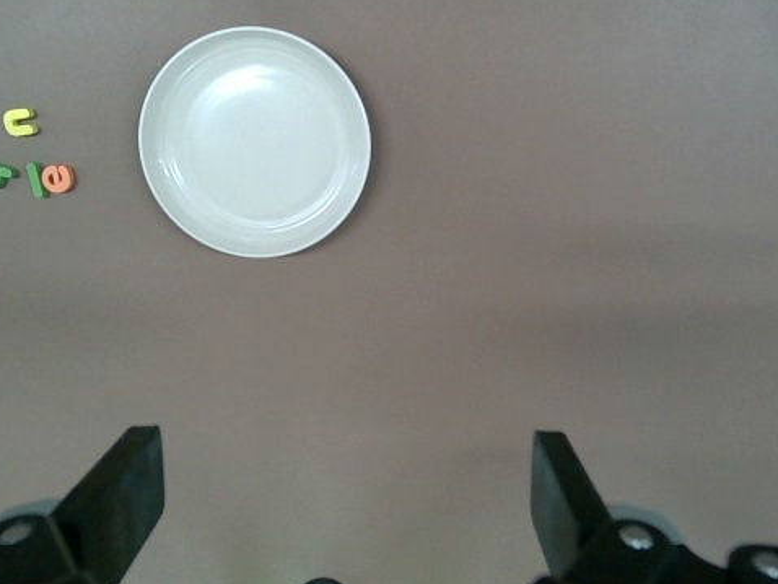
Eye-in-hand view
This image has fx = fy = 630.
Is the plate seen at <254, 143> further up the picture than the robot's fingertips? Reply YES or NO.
YES
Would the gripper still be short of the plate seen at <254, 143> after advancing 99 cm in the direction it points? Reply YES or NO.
NO
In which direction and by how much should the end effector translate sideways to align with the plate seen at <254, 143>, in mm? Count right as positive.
-110
